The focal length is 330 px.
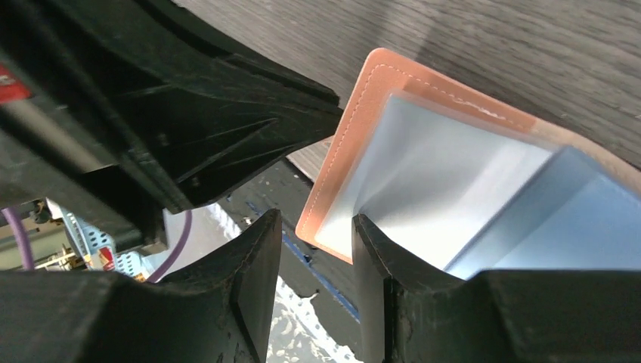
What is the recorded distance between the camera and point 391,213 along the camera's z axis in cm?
14.1

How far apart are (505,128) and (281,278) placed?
0.22 metres

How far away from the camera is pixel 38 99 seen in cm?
7.1

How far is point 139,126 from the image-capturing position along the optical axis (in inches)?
3.84

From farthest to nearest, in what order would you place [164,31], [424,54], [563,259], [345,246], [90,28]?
[345,246] > [424,54] > [563,259] > [164,31] > [90,28]

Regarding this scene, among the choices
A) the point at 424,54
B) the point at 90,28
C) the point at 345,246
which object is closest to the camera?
the point at 90,28

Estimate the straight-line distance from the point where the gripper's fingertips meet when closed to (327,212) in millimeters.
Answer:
10

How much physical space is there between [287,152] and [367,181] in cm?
4.0

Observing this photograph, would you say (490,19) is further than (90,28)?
Yes

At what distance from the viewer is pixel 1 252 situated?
2514 millimetres

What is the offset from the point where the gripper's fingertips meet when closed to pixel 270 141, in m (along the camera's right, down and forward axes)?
(-0.020, -0.035, -0.005)

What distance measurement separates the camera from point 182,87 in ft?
0.31

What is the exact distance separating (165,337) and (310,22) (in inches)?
6.69

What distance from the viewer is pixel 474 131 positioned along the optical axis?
11.1 centimetres

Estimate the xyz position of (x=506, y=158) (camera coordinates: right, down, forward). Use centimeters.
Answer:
(6.3, -0.8, 11.1)

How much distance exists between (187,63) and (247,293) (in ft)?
0.21

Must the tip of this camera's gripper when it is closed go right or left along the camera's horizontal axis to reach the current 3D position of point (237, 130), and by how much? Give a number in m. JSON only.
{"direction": "left", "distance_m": 0.031}

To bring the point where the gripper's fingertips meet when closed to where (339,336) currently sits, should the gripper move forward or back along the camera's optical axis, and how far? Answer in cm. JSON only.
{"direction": "forward", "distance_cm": 9.7}

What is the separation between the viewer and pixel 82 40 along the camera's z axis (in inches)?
2.91

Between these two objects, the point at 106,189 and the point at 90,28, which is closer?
the point at 90,28

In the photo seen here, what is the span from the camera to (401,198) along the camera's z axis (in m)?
0.14

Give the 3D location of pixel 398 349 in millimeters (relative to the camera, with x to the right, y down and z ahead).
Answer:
(15, 33, 65)

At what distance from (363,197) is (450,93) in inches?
2.23

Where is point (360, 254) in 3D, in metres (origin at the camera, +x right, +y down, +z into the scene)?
(0.013, 0.025, 0.112)

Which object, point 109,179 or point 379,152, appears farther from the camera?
point 379,152

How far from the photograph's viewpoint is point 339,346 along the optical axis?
9.82 inches

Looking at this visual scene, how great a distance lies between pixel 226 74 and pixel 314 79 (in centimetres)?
8.7
